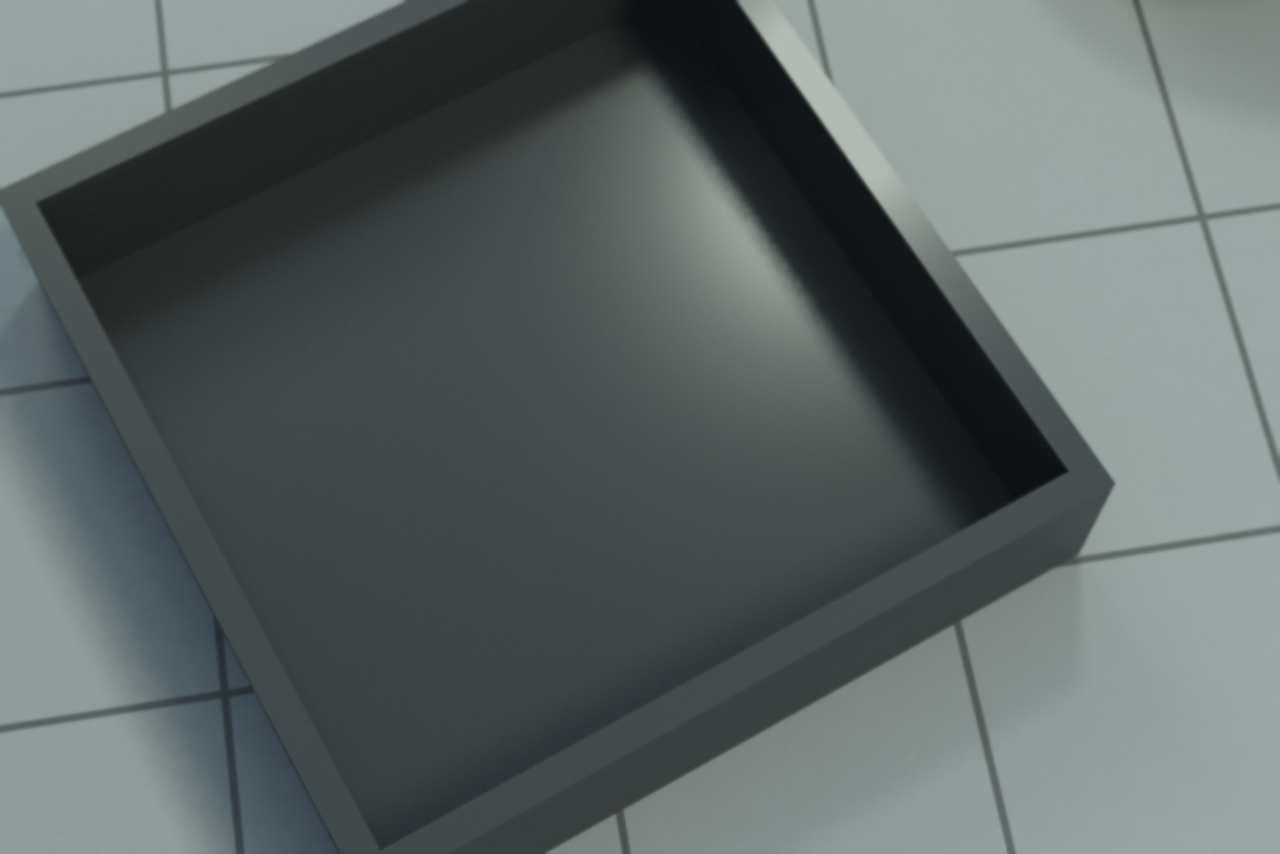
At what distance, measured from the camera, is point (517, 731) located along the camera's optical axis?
0.34 m

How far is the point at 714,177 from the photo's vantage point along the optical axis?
1.231ft

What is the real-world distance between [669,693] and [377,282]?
0.09m

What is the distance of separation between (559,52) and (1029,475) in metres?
0.11

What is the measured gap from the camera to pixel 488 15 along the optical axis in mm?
365

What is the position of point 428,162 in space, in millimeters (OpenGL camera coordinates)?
(-35, 44, -376)

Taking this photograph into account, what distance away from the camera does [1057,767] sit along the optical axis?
338 mm

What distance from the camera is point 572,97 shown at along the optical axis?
38.1 centimetres

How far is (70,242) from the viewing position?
1.171ft

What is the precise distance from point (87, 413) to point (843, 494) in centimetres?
12.0

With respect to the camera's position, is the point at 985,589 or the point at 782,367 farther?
the point at 782,367

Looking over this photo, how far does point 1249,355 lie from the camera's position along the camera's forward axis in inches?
14.41

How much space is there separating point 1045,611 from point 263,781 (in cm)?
12.1

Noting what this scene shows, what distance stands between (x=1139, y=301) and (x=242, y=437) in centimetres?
14.6

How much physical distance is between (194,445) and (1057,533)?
0.13 metres

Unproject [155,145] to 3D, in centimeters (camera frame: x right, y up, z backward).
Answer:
(-7.4, 4.3, -34.7)

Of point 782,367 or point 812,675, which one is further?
point 782,367

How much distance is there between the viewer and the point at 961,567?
320 millimetres

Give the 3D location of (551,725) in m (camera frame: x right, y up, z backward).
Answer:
(-0.013, -0.044, -0.337)

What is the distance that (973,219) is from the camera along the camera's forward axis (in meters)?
0.38
